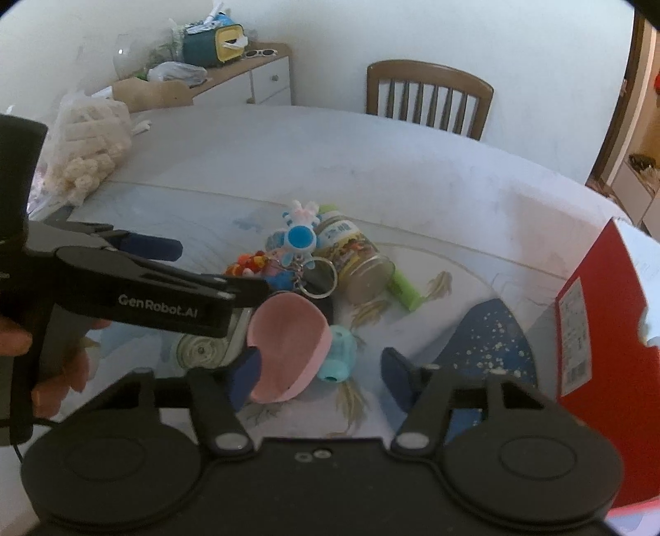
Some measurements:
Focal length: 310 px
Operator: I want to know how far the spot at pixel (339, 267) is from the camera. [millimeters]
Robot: That's 221 mm.
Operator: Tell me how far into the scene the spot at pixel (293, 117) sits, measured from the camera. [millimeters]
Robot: Roughly 486 mm.
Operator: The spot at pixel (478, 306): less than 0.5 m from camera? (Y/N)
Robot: Y
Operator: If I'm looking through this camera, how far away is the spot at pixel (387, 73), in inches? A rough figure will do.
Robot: About 33 in.
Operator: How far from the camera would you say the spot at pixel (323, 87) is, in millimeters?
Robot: The spot at pixel (323, 87) sits about 1034 mm away.
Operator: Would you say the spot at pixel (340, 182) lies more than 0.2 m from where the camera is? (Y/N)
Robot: Y
